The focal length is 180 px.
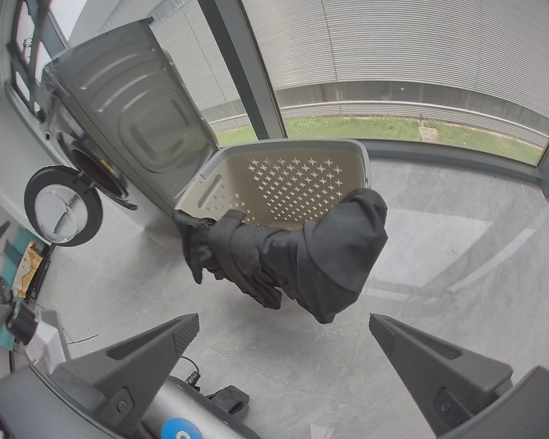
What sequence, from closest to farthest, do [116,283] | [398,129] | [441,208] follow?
[441,208] < [398,129] < [116,283]

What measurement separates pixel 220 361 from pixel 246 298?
226 millimetres

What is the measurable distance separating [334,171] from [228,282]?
0.510 meters

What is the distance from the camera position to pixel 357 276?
0.208 metres

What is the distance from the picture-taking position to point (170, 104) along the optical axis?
0.535 metres

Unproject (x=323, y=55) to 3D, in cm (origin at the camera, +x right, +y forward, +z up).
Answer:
(18.5, 55.0, 63.4)

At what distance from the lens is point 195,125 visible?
2.147ft

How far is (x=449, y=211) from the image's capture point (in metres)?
0.513

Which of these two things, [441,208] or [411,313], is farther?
[441,208]

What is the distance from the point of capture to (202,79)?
0.761m

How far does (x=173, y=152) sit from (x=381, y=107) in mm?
838

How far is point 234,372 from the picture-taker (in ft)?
1.464

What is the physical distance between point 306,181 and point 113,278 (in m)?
1.216

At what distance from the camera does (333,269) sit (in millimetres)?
209

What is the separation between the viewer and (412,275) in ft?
1.493

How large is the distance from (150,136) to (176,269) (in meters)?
0.553

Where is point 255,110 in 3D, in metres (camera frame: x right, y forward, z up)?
(-0.084, 0.718, 0.467)

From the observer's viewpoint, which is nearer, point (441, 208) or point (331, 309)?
point (331, 309)

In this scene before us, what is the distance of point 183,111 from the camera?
0.586 metres

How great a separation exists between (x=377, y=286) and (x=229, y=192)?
0.515 m

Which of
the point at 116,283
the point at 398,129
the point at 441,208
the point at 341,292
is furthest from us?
the point at 116,283

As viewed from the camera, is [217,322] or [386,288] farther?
[217,322]

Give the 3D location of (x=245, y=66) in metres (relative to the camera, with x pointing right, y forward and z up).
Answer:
(-0.114, 0.576, 0.583)
